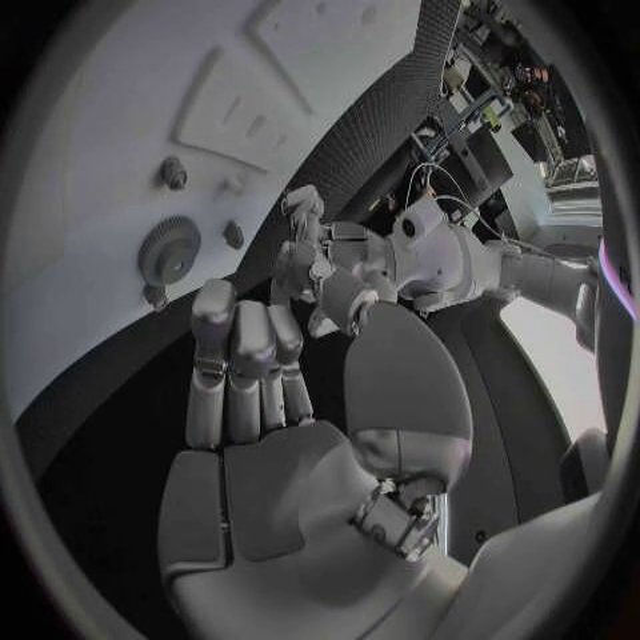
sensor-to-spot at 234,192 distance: 15 centimeters
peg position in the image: 172,171
